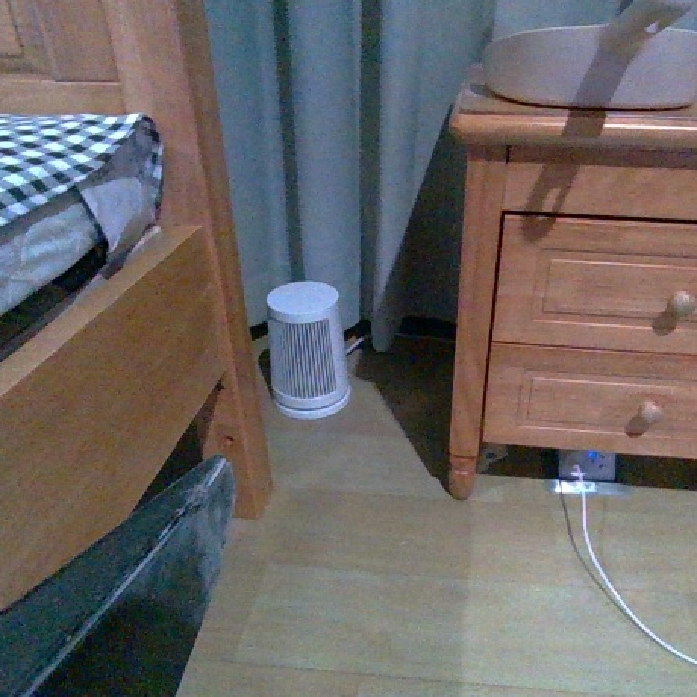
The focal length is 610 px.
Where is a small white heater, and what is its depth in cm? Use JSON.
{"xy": [306, 352], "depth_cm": 89.3}
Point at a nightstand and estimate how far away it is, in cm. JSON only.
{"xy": [678, 273], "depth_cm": 62.1}
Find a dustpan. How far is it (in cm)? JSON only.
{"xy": [600, 62], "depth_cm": 53.4}
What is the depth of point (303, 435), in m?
0.939
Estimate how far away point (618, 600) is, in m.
0.692
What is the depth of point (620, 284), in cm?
63.5
